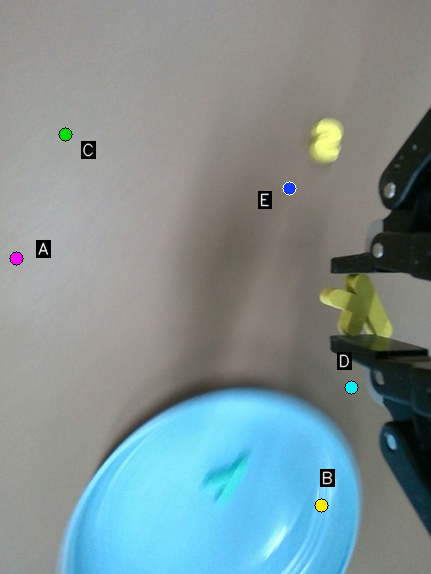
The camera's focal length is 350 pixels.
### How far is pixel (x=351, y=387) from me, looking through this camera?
10.5 in.

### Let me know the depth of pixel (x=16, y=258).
7.9 in.

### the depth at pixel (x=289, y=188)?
9.4 in.

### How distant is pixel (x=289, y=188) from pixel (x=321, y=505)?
9.2 in.

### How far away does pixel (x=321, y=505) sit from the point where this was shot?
10.1 in.

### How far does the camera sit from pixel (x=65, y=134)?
7.9 in.

